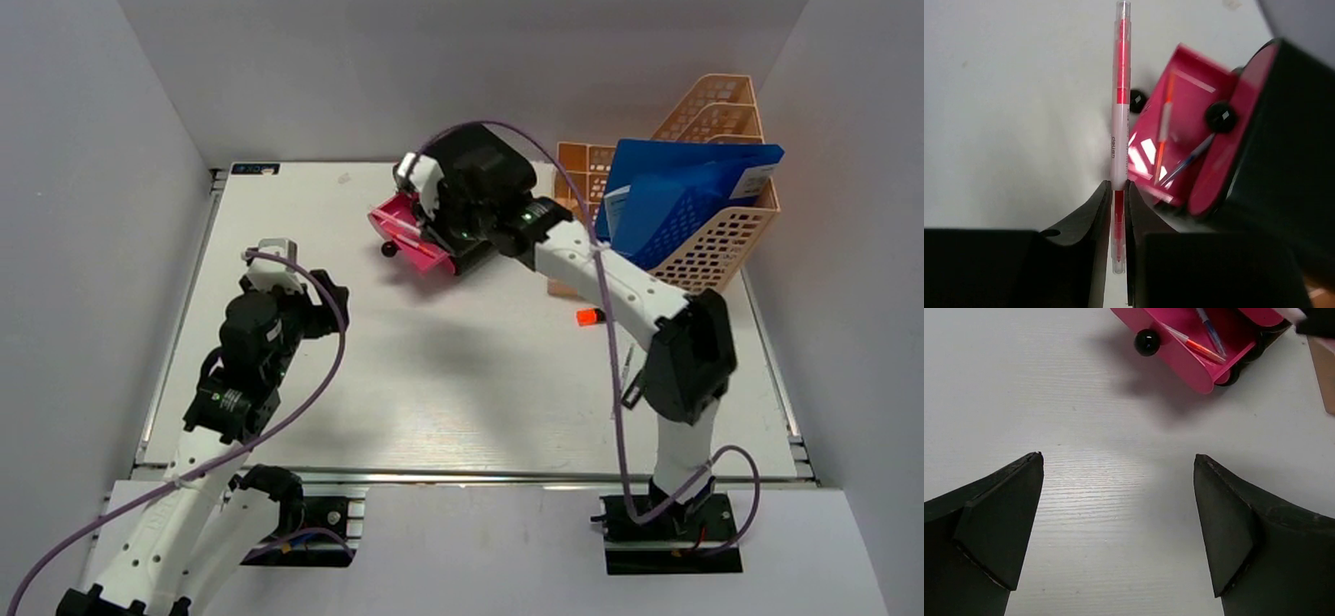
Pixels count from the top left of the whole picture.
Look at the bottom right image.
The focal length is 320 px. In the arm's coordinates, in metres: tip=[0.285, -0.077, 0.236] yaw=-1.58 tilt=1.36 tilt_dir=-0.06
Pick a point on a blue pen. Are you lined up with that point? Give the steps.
Blue pen: pixel (1199, 308)
Going straight down, the gripper lands at: (1078, 530)
Gap right in the picture ≈ 0.124 m
Gap up in the picture ≈ 0.262 m
Picture right, in the arm's axes = (cos(yaw), sin(yaw)) = (cos(-1.58), sin(-1.58)) = (-0.009, -1.000)
Picture up, in the arm's axes = (-sin(yaw), cos(yaw)) = (1.000, -0.009)
Move = gap right × picture right + gap up × picture up = 0.124 × (-0.009, -1.000) + 0.262 × (1.000, -0.009) = (0.261, -0.126) m
New position = tip + move = (0.285, -0.077) + (0.261, -0.126) = (0.546, -0.203) m
Length of the move = √(0.261² + (-0.126)²) = 0.290 m
Lined up (within 0.02 m)? 0.290 ≥ 0.02, so no
